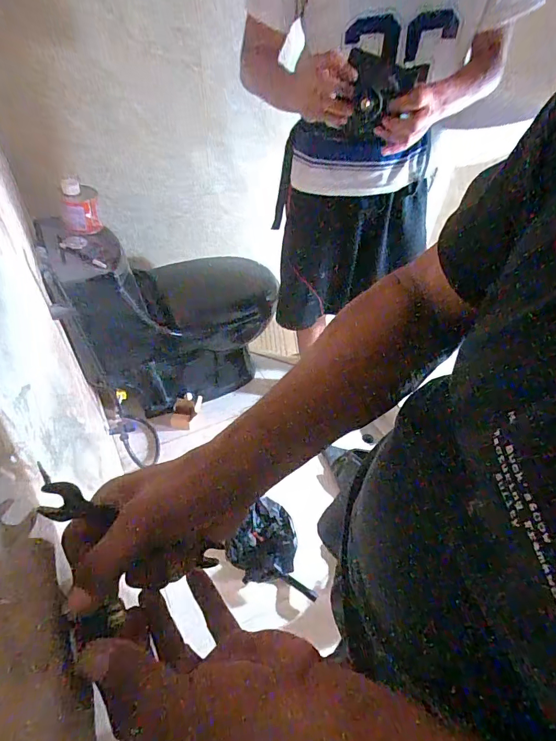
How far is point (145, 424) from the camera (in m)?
1.31
